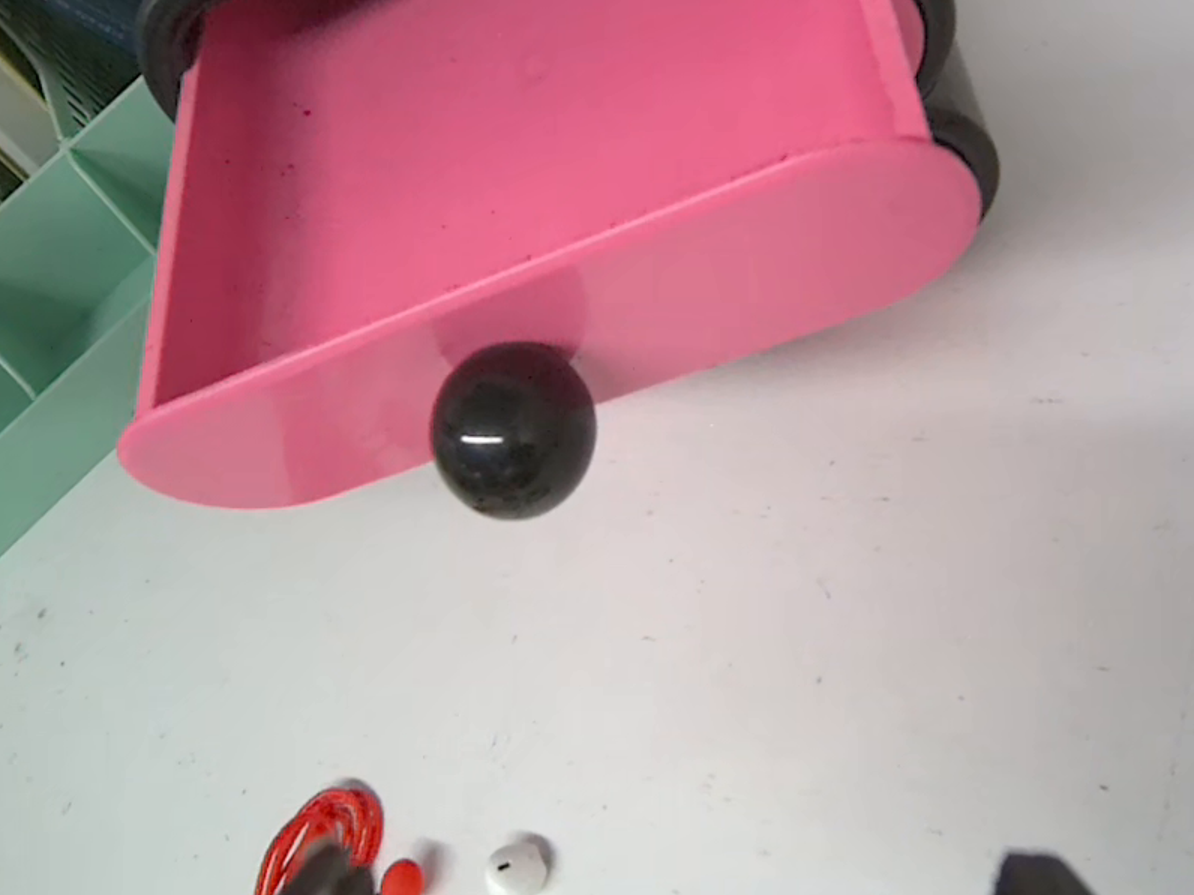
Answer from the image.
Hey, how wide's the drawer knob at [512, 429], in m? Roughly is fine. 0.03 m
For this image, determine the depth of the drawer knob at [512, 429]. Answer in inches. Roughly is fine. 7 in
